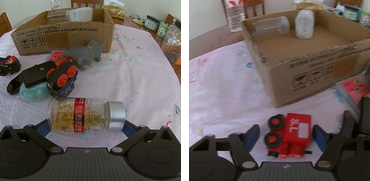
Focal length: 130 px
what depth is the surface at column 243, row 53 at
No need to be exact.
12 in
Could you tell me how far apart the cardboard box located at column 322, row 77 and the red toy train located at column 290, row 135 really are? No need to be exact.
4 in
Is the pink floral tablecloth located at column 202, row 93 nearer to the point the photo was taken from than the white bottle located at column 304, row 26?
yes
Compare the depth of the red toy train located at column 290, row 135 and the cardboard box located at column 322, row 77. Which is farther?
the cardboard box
